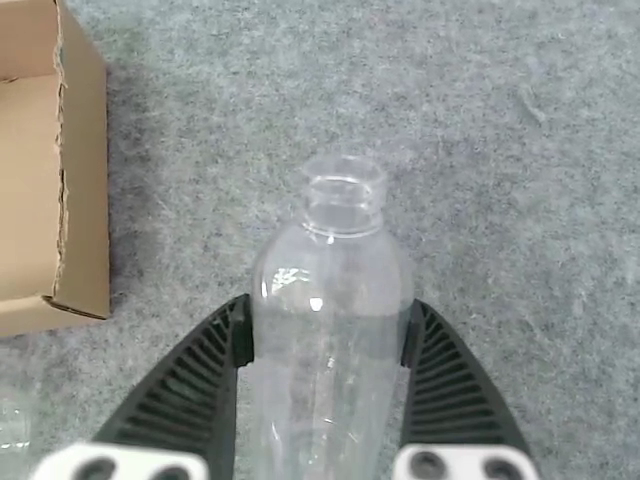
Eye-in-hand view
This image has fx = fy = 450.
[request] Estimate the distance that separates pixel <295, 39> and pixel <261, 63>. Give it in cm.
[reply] About 2.8 cm
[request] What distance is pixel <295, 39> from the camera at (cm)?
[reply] About 29.1 cm
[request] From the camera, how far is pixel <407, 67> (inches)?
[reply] About 11.1 in
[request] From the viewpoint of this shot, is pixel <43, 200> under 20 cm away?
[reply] No
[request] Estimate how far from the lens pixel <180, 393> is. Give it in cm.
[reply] About 9.4 cm
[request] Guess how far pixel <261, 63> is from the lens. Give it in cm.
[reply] About 28.4 cm
